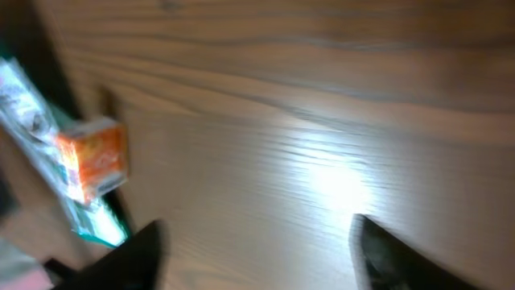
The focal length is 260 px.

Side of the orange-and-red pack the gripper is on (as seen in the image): right
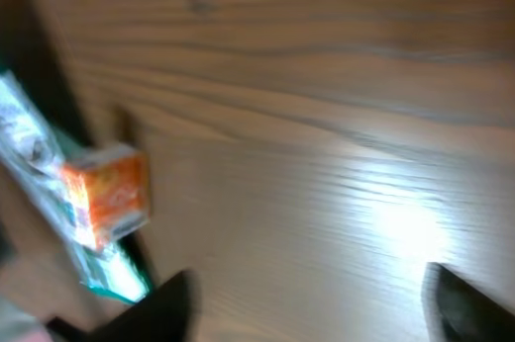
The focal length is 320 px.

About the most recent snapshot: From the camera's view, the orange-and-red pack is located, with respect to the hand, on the left.
